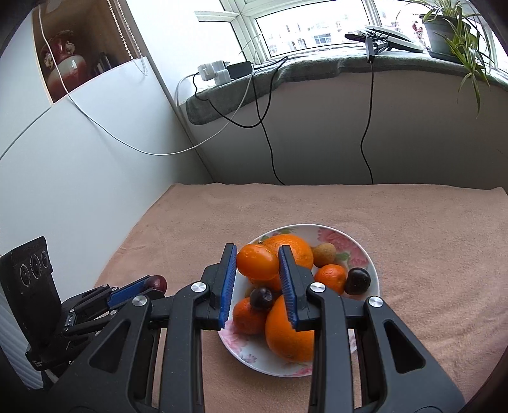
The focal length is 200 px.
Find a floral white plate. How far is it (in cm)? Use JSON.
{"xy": [251, 350], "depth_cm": 15.4}
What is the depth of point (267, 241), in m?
0.198
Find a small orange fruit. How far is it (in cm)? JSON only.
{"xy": [256, 263], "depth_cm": 11.9}
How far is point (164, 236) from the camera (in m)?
0.382
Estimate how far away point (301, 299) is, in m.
0.073
